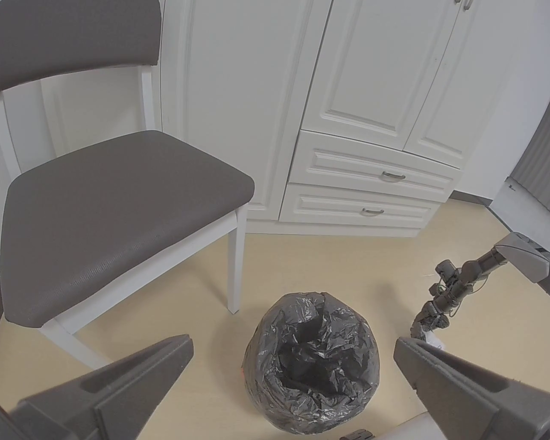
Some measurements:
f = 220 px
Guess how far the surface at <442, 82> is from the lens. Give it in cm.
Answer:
It's roughly 55.3 centimetres from the lens.
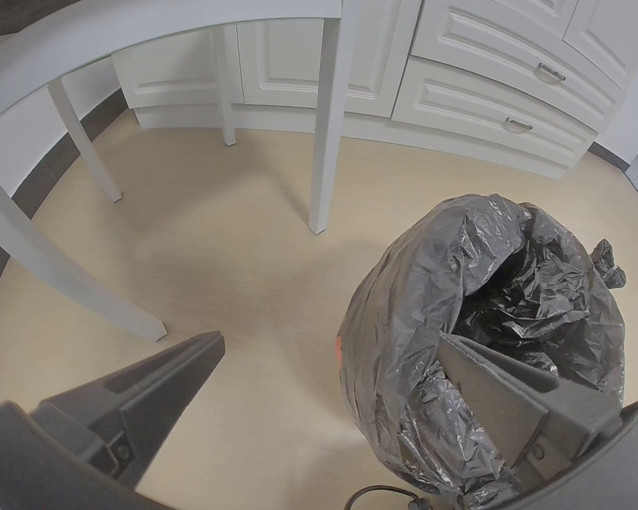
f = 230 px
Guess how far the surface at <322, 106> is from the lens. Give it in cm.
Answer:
It's roughly 23.7 centimetres from the lens.
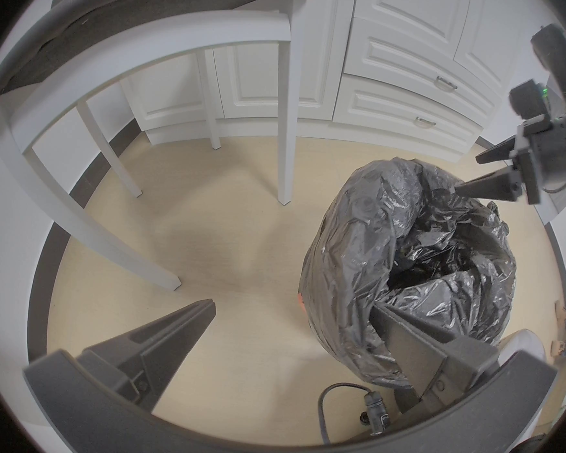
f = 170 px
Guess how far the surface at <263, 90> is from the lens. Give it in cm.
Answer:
It's roughly 46.0 centimetres from the lens.
